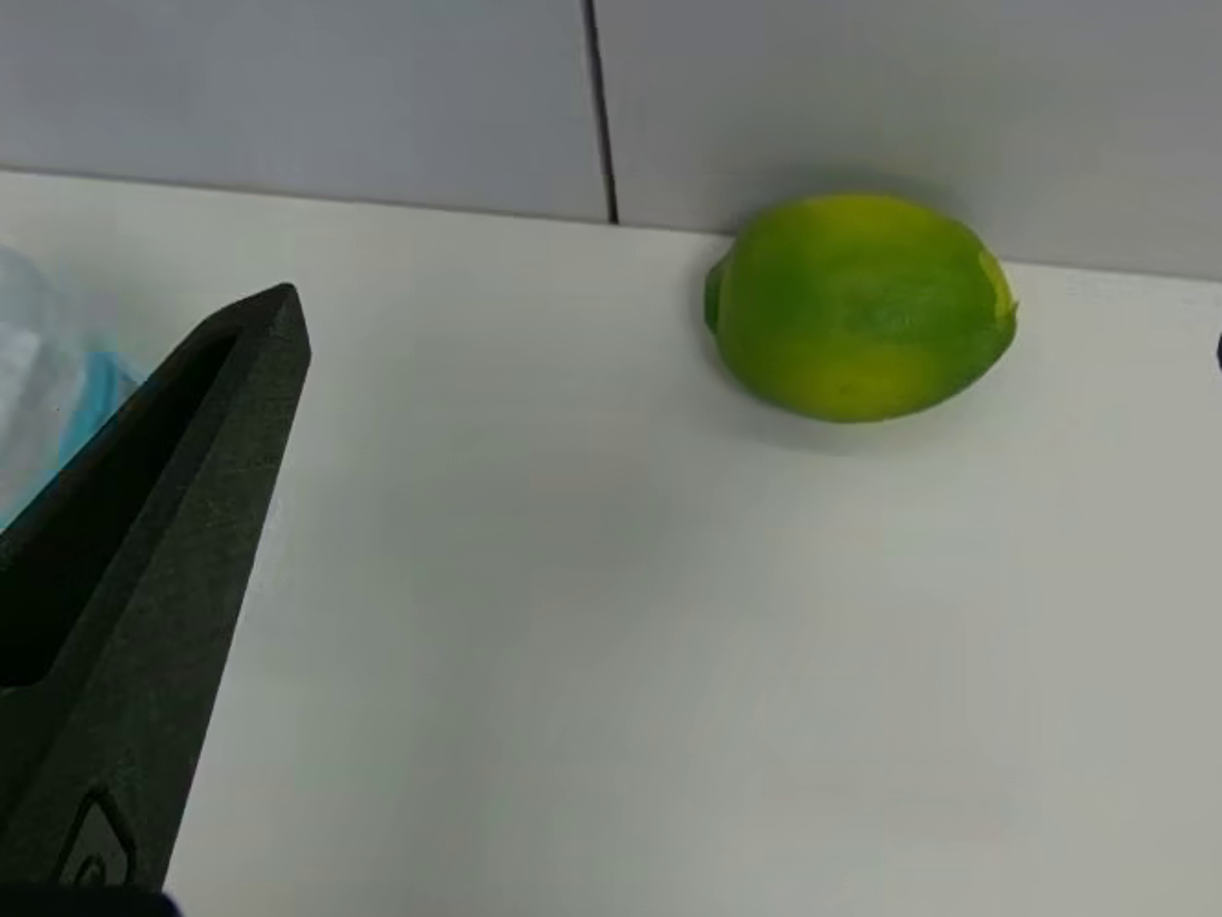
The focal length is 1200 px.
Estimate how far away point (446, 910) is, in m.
0.316
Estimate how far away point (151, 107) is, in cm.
36.5
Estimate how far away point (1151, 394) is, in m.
0.371
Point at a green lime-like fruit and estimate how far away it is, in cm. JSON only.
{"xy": [856, 290], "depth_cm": 31.7}
